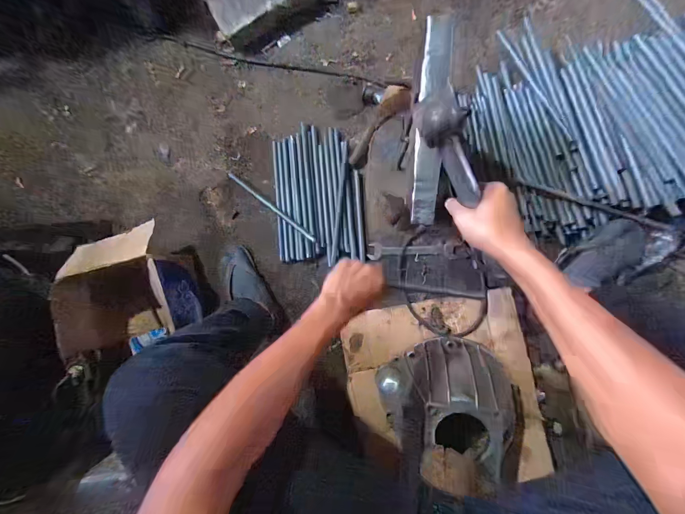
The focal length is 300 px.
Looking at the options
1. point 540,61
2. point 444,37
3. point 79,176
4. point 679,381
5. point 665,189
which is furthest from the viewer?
point 79,176

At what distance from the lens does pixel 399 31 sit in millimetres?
827

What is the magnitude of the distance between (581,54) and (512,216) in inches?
25.44

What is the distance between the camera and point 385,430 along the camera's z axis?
70.8 cm

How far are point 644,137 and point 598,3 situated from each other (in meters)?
0.395

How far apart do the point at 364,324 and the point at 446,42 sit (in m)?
0.611

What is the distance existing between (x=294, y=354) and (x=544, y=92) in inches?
31.73

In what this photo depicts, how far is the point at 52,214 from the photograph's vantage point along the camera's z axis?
2.227 ft

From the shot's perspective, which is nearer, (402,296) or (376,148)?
(376,148)

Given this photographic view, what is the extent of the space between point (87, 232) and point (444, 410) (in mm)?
981

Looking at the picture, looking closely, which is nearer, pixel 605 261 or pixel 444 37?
pixel 444 37

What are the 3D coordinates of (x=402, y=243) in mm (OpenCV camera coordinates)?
(157, -36, 781)

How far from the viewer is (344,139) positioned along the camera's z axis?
2.674ft

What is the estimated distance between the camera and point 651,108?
632 millimetres

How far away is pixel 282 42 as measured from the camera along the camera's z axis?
84.2cm

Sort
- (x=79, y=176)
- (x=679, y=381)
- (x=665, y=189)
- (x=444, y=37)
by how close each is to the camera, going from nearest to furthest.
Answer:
1. (x=679, y=381)
2. (x=444, y=37)
3. (x=665, y=189)
4. (x=79, y=176)

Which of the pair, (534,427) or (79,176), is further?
(79,176)

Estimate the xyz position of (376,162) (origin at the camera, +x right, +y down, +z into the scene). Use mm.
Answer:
(72, -199, 632)

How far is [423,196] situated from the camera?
1.555 feet

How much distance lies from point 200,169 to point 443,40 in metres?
0.691

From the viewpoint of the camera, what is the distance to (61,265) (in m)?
0.707

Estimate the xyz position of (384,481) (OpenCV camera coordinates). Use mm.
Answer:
(91, 492, 659)

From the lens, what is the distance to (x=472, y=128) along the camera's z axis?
744 mm
